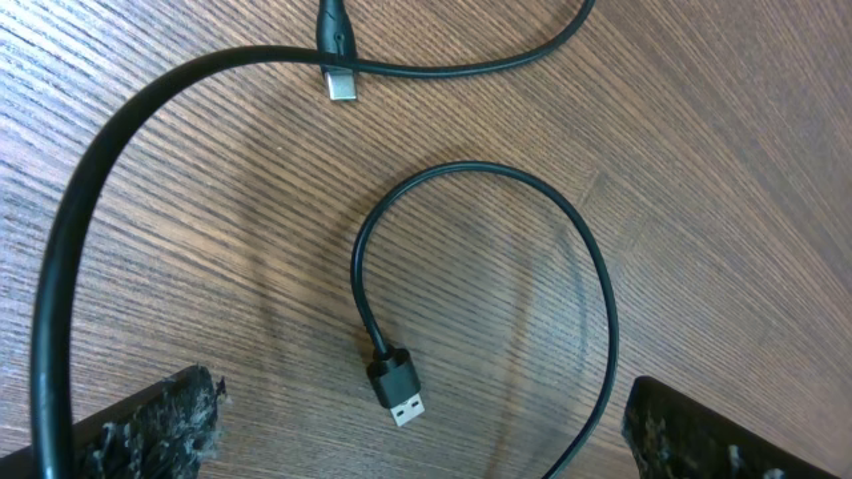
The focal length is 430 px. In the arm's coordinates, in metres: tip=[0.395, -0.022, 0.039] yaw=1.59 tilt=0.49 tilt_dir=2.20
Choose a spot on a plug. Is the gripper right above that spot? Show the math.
Plug: at (392, 373)
Where the gripper would land: (363, 320)
Error right in the image ~ 0.008 m
Error up in the image ~ -0.018 m
Image right, in the arm's axes = (cos(yaw), sin(yaw)) = (cos(1.59), sin(1.59)) = (-0.019, 1.000)
Image up, in the arm's axes = (-sin(yaw), cos(yaw)) = (-1.000, -0.019)
Move = error right * image right + error up * image up = 0.008 * (-0.019, 1.000) + (-0.018) * (-1.000, -0.019) = (0.018, 0.008) m
Goal = tip + move = (0.395, -0.022) + (0.018, 0.008) = (0.413, -0.014) m
Length of the move = sqrt(0.018**2 + 0.008**2) = 0.01970 m
Lined up (within 0.02 m)? 0.01970 < 0.02, so yes
